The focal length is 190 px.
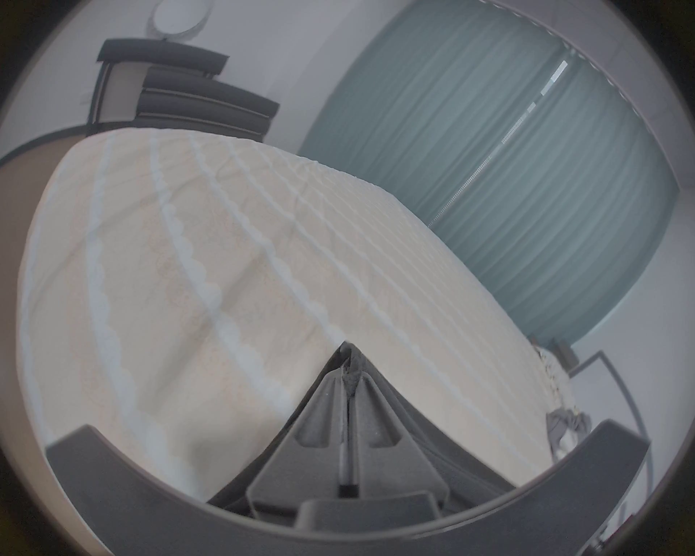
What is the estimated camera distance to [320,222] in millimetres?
302

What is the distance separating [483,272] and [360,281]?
4.821ft

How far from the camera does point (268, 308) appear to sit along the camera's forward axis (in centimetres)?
14.8

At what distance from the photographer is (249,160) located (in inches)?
12.13

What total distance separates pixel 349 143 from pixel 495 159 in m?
1.252

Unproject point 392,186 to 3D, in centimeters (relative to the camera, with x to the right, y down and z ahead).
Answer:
(38.5, -77.2, 147.1)

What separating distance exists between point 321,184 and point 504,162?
1.460 metres

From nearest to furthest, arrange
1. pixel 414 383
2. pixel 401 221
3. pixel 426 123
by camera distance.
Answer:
pixel 414 383 → pixel 401 221 → pixel 426 123

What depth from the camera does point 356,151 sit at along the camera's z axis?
1.526 meters

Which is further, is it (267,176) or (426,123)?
(426,123)

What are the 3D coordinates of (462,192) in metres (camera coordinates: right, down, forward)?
(0.878, -0.649, 1.211)

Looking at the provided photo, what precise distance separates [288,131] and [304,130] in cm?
19.6

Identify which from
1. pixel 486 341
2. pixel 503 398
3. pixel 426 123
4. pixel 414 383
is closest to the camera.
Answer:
pixel 414 383

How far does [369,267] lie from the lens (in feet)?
0.940

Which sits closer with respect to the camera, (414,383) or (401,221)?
(414,383)

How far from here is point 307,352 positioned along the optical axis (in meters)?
0.142

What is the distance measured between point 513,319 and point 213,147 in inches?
77.53

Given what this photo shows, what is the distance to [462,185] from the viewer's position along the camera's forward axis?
1.197 meters

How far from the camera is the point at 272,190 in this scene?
28.8 cm

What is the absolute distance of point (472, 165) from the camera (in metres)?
1.111

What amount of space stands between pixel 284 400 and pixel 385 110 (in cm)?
195.5

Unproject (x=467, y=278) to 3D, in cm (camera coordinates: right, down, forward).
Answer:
(56.4, 0.1, 78.3)

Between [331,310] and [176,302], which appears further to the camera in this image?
[331,310]
